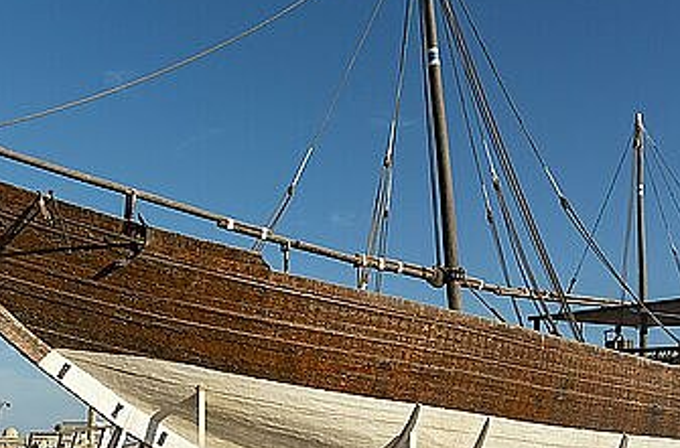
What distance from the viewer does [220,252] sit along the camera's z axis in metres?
13.0

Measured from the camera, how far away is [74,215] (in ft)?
39.2

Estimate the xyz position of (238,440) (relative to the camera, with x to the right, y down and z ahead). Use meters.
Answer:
(-1.34, 2.86, 13.78)

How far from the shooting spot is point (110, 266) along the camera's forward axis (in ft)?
40.3

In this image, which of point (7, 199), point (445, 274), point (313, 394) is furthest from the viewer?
point (445, 274)

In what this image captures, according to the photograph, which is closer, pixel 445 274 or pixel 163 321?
pixel 163 321

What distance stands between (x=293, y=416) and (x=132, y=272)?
9.74 feet

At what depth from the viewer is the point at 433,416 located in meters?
15.1

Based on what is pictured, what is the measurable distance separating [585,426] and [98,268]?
9613mm

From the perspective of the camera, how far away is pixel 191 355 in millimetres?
12857

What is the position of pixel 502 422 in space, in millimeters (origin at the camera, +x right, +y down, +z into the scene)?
(2481, 3048, 16183)

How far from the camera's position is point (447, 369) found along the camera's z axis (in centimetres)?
1523

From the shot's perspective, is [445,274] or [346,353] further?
[445,274]

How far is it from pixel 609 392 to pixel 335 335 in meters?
6.85

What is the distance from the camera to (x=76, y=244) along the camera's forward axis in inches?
472

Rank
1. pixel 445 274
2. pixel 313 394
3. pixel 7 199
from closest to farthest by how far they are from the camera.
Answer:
1. pixel 7 199
2. pixel 313 394
3. pixel 445 274

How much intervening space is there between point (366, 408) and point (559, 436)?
474cm

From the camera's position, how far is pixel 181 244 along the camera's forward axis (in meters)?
12.6

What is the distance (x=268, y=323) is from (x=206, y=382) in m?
1.08

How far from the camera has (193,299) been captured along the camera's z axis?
12795 millimetres

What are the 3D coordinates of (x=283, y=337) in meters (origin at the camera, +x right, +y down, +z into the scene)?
(-0.73, 1.46, 13.40)

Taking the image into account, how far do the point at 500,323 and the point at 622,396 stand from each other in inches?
160
